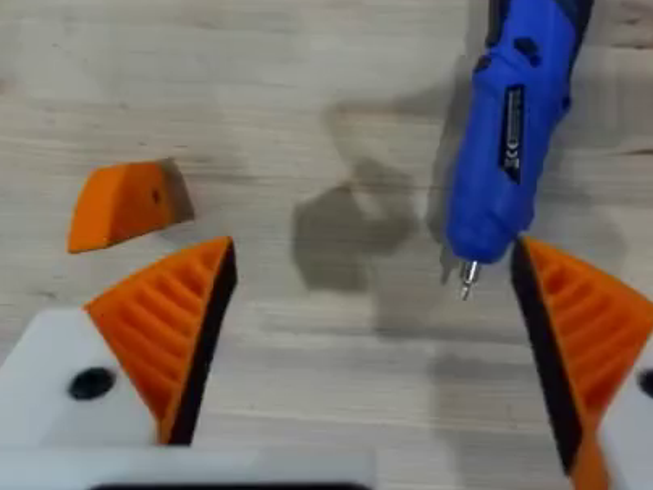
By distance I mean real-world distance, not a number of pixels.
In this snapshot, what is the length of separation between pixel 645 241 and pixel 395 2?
8.18 inches

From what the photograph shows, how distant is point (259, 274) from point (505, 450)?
0.194 metres

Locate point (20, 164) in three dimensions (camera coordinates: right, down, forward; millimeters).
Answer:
(-187, -50, 375)

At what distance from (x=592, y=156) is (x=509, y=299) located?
10.0 centimetres

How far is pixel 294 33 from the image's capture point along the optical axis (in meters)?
0.345

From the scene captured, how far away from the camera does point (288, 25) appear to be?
34.5 centimetres

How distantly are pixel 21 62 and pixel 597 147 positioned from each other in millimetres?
348

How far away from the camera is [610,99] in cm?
33.4

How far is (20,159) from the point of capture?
0.375m

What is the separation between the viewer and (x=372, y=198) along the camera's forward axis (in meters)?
0.358

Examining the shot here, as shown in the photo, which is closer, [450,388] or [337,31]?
[337,31]

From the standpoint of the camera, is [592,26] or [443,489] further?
[443,489]

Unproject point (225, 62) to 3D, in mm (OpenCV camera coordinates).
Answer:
(-59, -109, 352)

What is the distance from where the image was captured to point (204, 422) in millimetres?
395

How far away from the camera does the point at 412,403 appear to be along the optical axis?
0.379 metres

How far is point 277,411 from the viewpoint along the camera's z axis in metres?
0.389

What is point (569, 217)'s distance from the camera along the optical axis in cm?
34.8

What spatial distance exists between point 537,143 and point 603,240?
0.089m

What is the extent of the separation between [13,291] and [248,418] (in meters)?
0.168

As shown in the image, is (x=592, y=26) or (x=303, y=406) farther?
(x=303, y=406)

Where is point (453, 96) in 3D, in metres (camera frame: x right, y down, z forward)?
(0.075, -0.088, 0.342)
